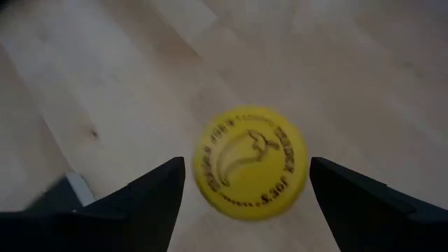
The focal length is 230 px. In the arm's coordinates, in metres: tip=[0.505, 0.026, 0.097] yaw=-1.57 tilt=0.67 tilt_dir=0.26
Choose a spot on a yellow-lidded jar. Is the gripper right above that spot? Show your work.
Yellow-lidded jar: pixel (251, 162)
Going straight down, the gripper lands at: (248, 166)
Offset right in the image ≈ 0.003 m
Offset up in the image ≈ -0.001 m
Image right, in the arm's axes = (cos(yaw), sin(yaw)) = (cos(-1.57), sin(-1.57)) = (0.001, -1.000)
Image up, in the arm's axes = (-sin(yaw), cos(yaw)) = (1.000, 0.001)
Move = offset right × image right + offset up × image up = 0.003 × (0.001, -1.000) + (-0.001) × (1.000, 0.001) = (-0.001, -0.003) m
New position = tip + move = (0.505, 0.026) + (-0.001, -0.003) = (0.504, 0.023) m
Length of the move = √((-0.001)² + (-0.003)²) = 0.003 m
Lined up (within 0.02 m)? 0.003 < 0.02, so yes
